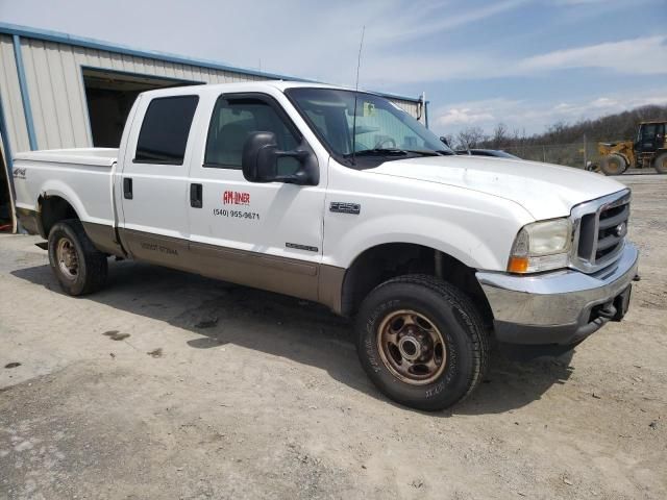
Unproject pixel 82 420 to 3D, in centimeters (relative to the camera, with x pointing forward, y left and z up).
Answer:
(296, 148, -101)

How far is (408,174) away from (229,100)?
5.52ft

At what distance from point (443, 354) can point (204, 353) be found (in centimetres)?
194

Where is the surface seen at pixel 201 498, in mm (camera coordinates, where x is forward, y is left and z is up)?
(2303, 607, -1144)

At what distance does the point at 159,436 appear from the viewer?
279cm

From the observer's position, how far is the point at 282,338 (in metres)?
4.25

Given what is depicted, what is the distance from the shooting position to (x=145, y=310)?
16.3ft

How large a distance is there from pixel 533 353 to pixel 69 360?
10.8 ft

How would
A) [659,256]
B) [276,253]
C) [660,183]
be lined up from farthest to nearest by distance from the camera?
1. [660,183]
2. [659,256]
3. [276,253]

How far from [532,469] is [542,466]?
67 millimetres

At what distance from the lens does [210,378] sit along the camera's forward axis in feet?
11.5

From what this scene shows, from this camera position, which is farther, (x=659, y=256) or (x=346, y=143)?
(x=659, y=256)

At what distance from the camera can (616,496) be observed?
7.64 ft

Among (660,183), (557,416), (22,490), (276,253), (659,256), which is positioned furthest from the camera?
(660,183)

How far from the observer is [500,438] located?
281cm

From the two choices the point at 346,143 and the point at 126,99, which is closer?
the point at 346,143

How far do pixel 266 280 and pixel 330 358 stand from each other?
788 millimetres

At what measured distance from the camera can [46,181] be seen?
211 inches

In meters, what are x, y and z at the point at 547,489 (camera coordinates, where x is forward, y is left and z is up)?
(2.38, -1.02, -1.14)

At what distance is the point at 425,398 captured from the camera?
9.93 ft

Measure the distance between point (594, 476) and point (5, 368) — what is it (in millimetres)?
3881

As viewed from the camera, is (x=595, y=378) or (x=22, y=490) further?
(x=595, y=378)

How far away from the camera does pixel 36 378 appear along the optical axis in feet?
11.5
